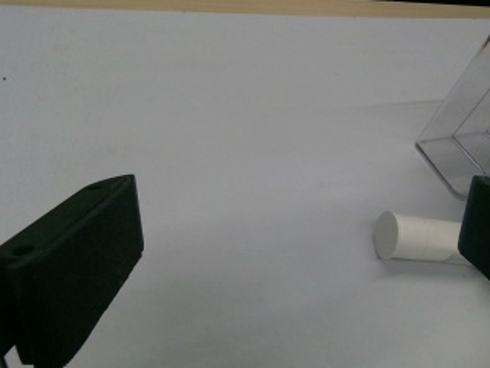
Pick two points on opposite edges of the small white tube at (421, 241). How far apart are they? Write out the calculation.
True span ≈ 2.3 cm
Edges: (421, 259), (423, 218)
Span in pixels = √((423 − 421)² + (259 − 218)²) = 41 px
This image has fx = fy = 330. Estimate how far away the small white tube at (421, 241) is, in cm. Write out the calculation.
Depth = focal length × true span / span in pixels = 330 × 2.3 / 41 = 18.5 cm
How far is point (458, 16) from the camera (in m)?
0.519
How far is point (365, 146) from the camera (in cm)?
25.2
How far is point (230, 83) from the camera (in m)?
0.267
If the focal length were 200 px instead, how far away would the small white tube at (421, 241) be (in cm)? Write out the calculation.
Depth = focal length × true span / span in pixels = 200 × 2.3 / 41 = 11.2 cm
